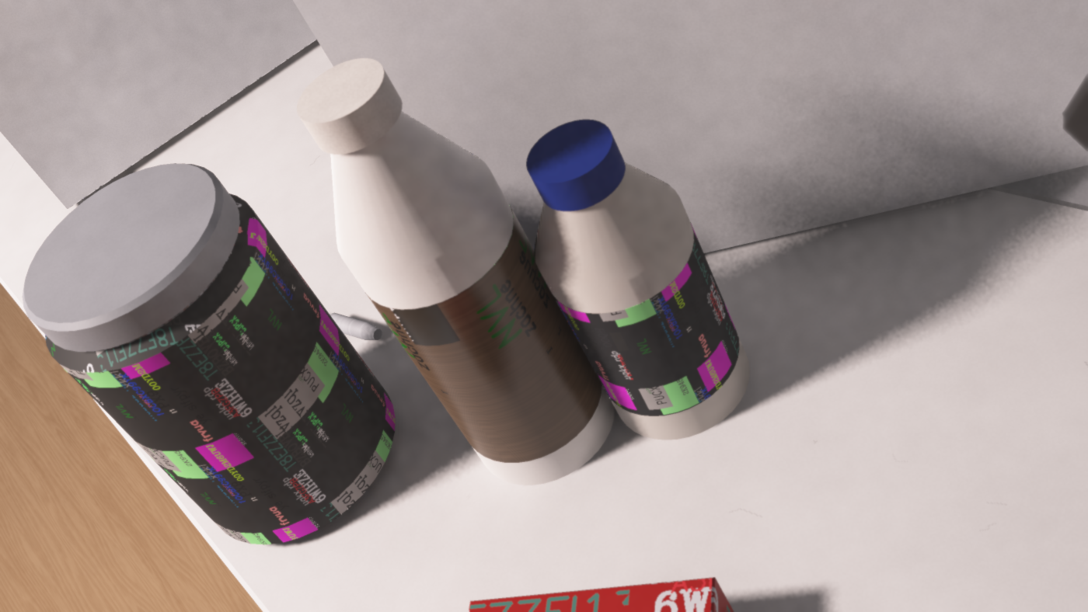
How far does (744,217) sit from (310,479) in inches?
7.91

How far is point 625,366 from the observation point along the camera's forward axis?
46.6 cm

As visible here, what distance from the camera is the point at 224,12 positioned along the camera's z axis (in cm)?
75.9

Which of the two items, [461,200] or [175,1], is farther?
[175,1]

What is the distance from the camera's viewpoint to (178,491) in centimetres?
57.8

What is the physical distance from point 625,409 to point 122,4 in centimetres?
40.8

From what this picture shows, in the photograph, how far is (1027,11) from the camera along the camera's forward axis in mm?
457

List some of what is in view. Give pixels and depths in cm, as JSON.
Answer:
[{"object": "plug", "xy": [357, 328], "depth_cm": 59.5}]

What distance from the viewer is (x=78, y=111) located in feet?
2.445

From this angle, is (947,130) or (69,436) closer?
(947,130)

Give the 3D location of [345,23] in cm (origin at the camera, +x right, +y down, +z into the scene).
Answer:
(-7.2, -10.2, 47.7)

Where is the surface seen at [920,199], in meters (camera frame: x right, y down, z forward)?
(0.149, -0.042, 0.522)

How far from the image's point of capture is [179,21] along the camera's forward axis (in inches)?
29.46

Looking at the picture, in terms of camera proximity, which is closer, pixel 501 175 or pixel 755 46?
pixel 755 46

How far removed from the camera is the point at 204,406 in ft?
1.538

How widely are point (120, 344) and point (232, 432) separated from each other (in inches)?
2.16

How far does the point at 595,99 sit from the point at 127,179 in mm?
178

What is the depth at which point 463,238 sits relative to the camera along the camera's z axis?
1.388 ft
